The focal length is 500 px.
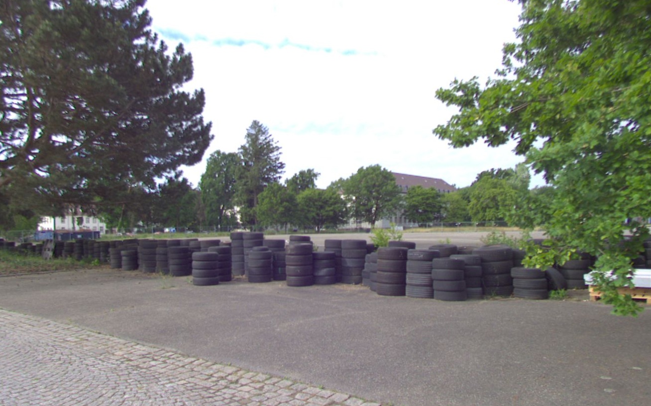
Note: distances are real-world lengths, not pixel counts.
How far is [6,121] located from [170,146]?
41.4 feet

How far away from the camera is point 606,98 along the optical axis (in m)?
4.43

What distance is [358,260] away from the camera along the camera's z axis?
1252cm

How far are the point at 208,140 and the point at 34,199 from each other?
790 centimetres

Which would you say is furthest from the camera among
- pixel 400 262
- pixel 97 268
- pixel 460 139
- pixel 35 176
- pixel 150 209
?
pixel 150 209

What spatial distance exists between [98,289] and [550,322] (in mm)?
10317

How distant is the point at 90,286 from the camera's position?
519 inches

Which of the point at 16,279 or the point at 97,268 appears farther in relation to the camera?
the point at 97,268

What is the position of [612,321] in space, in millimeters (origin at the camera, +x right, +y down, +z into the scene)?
(4174, 1685, 7431)

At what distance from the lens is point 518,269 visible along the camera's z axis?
406 inches

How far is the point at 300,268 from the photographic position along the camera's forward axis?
12.0m

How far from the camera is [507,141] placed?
5645 mm

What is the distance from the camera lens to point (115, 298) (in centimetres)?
1046

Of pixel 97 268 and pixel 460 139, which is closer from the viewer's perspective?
pixel 460 139

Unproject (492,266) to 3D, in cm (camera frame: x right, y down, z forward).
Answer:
(342, 128, 1038)

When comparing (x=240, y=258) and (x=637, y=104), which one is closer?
(x=637, y=104)

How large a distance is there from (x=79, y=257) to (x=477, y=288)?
70.7 ft

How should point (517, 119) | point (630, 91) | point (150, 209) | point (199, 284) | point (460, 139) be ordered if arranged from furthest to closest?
point (150, 209) > point (199, 284) > point (517, 119) > point (460, 139) > point (630, 91)

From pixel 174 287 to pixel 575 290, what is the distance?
9.12m

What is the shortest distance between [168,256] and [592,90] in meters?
14.7

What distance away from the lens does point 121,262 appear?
732 inches

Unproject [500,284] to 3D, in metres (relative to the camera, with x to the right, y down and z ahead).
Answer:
(3.58, 1.65, 10.34)

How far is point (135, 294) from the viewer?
36.2ft
